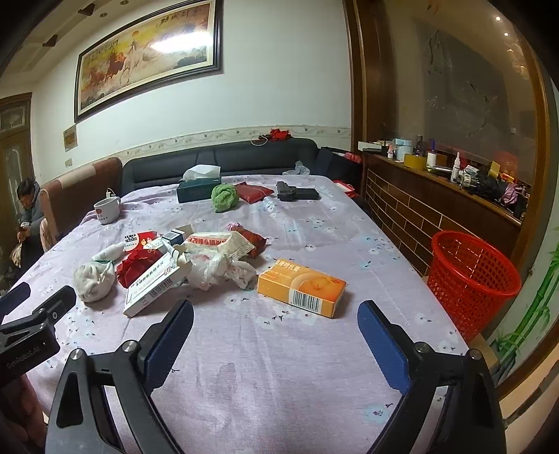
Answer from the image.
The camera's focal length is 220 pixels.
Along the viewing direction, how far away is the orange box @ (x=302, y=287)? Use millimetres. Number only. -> 245
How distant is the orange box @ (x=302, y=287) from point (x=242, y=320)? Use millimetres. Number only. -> 79
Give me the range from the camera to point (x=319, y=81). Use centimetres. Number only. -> 145.8
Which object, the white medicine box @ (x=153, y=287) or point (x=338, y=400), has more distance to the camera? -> white medicine box @ (x=153, y=287)
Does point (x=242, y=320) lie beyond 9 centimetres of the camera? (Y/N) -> Y.
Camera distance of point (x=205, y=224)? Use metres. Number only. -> 0.460
